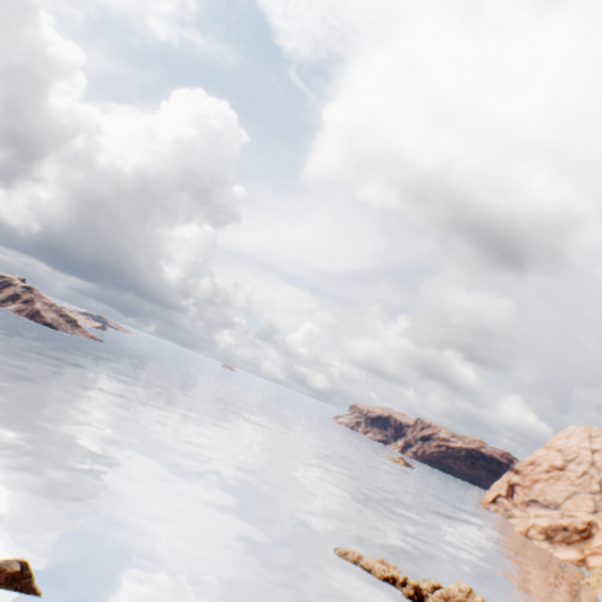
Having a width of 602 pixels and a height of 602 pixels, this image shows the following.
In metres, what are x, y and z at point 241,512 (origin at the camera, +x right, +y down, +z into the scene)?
(-5.19, 17.72, 39.02)

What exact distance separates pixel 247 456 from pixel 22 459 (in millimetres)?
35438

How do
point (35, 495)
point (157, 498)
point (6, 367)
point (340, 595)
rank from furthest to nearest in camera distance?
point (6, 367)
point (157, 498)
point (340, 595)
point (35, 495)

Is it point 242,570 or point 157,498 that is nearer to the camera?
point 242,570

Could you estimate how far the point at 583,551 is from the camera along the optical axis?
83603 mm

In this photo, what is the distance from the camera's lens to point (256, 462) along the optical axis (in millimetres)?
61464

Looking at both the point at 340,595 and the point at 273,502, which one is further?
the point at 273,502

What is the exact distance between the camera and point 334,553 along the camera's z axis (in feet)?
126

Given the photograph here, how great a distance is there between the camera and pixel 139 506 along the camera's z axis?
3145 cm

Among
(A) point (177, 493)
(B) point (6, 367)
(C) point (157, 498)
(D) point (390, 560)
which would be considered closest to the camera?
(C) point (157, 498)

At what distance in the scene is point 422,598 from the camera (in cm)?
3554

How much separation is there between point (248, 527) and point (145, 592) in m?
15.2

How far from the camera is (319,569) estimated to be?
111 ft

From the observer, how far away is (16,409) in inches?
1634

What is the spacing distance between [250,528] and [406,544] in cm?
2242

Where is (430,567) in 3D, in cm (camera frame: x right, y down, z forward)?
(1191, 2525, 4573)

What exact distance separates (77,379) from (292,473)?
115 feet

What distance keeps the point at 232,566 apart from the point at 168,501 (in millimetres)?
8657

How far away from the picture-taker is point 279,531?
125 ft

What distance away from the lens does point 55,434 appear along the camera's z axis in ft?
128

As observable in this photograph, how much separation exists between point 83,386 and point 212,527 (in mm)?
40519

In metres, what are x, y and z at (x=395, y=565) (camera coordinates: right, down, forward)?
(7.99, 23.15, 42.13)
